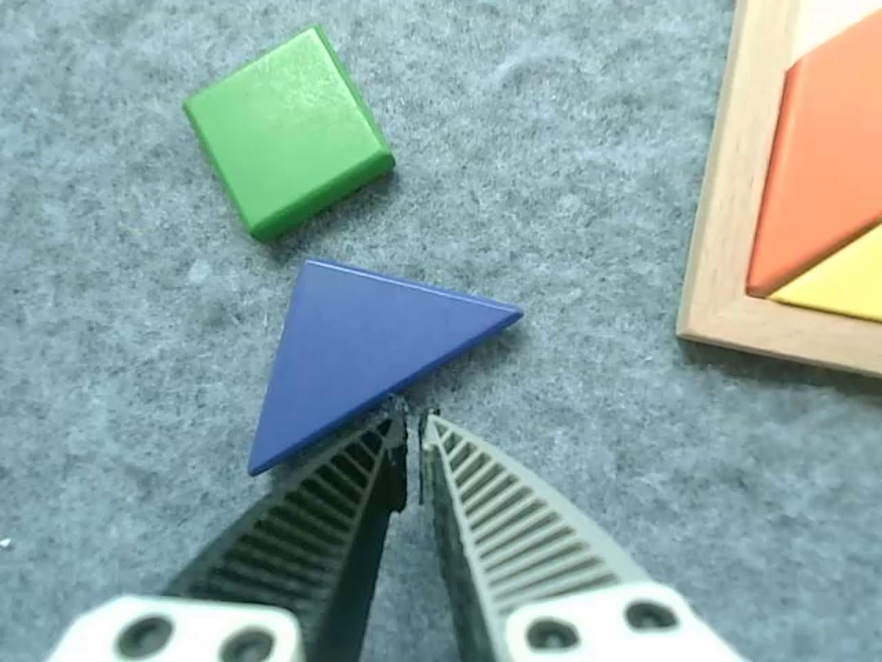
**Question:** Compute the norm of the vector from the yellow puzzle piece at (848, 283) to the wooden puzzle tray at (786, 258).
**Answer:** ~1.2 centimeters

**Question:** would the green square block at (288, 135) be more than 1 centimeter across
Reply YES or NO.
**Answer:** YES

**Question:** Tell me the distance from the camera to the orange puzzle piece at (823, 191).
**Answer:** Estimated at 12.2 centimeters.

